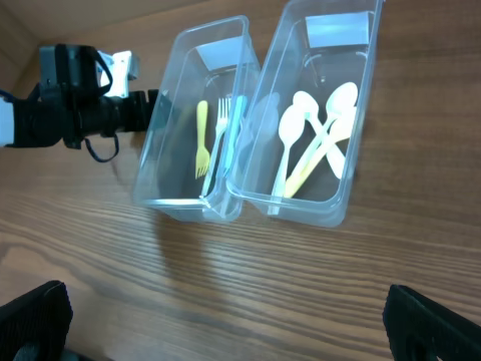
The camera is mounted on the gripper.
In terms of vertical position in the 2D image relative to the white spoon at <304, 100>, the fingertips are further down.
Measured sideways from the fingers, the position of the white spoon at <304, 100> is 11 cm right.
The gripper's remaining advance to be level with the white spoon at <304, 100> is 42 cm.
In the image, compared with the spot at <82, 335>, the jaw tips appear higher.
